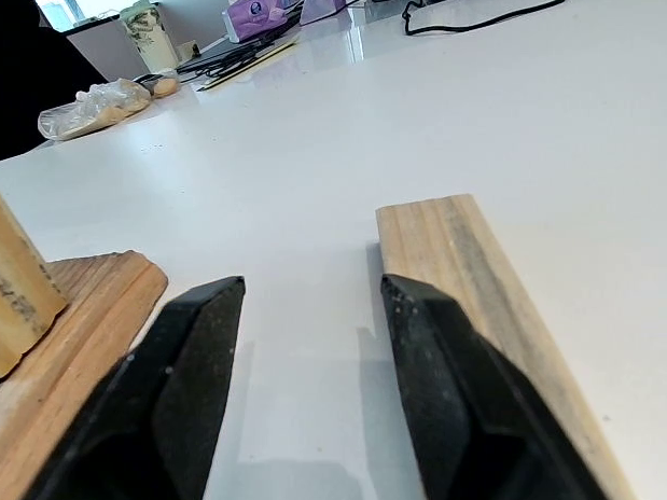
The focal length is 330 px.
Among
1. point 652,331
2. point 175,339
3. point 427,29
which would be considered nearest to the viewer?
point 175,339

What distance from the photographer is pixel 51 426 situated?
0.105 metres

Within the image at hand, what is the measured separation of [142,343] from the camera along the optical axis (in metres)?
0.063

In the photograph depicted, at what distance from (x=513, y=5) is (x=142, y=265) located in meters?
0.482

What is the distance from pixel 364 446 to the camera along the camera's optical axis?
3.50 inches

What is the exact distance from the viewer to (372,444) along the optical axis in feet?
0.292

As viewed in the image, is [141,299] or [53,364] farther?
[141,299]

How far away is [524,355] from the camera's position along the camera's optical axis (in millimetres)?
83

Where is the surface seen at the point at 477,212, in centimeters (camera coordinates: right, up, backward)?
(5.6, 1.4, -13.1)

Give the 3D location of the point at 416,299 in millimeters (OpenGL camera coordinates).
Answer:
(19, -12, -77)

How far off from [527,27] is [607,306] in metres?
0.331

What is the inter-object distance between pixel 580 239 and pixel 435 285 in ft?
0.210

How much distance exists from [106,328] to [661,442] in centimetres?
18.5

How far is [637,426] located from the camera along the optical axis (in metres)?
0.079

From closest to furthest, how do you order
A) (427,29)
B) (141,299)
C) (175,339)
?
(175,339) → (141,299) → (427,29)

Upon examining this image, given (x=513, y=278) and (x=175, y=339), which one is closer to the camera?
(x=175, y=339)

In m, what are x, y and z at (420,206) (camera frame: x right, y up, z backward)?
(0.037, 0.018, -0.141)

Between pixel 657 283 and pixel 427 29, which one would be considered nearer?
pixel 657 283

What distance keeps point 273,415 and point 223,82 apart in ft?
1.898

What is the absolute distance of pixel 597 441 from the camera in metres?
0.066

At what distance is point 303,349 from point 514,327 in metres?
0.069

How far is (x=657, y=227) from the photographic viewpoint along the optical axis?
4.74 inches

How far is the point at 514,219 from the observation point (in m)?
0.144
